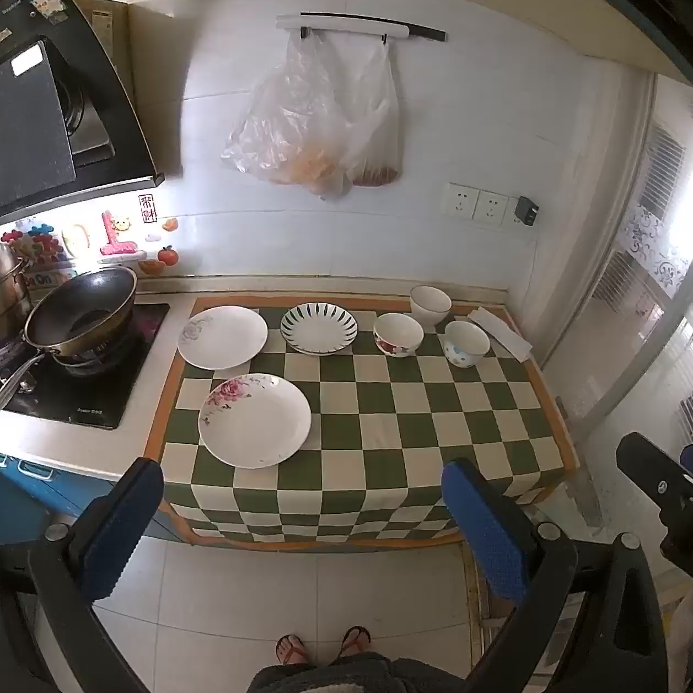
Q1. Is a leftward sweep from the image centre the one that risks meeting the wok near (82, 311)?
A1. Yes

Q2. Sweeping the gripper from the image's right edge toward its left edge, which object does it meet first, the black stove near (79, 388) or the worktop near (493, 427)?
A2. The worktop

